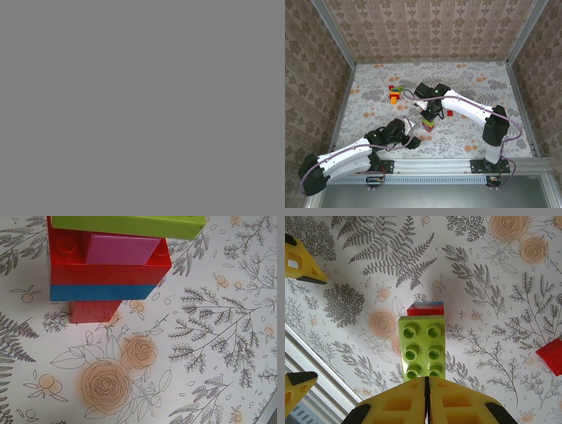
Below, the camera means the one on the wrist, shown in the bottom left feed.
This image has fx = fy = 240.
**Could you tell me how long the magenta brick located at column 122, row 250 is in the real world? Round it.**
3 cm

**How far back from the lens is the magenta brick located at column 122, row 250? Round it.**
11 cm

